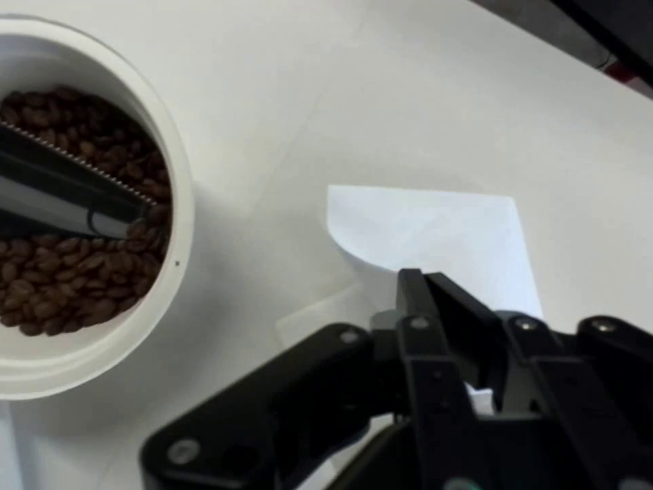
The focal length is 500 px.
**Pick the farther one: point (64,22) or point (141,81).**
Point (64,22) is the farther one.

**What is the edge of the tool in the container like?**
Lined with small ridges or teeth

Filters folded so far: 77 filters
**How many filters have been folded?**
77 filters

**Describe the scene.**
A round white container of brown coffee beans, with a dark tool resting in it, sits at the left on a pale surface. A black gripper reaches in from the lower right, over some thin white sheets.

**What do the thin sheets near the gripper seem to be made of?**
Paper

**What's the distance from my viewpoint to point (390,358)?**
Roughly 12.1 centimetres.

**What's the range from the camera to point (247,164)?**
About 25.7 centimetres.

